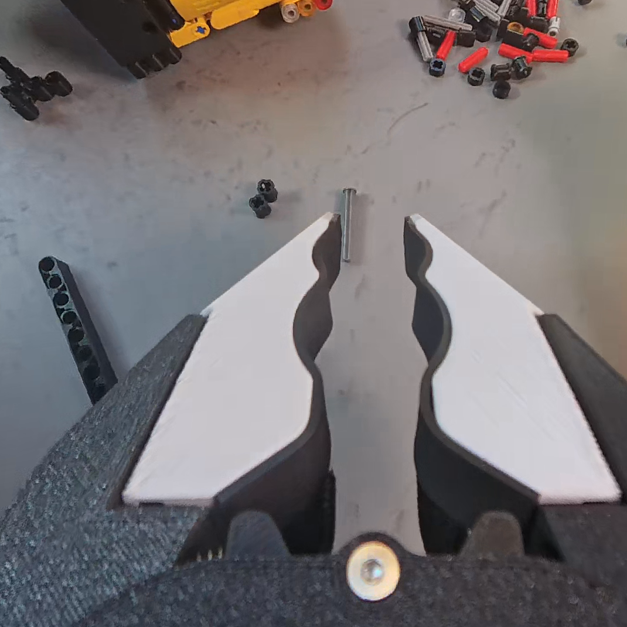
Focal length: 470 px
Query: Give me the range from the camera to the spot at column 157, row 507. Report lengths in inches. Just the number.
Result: 2.7
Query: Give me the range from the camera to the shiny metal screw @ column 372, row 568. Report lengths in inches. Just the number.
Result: 2.2
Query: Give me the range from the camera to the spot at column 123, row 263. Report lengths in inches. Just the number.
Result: 8.0
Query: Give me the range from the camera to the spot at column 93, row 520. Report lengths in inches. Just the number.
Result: 2.7
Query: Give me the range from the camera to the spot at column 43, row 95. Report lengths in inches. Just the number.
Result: 8.7
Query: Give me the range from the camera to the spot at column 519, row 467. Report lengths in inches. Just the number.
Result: 2.6
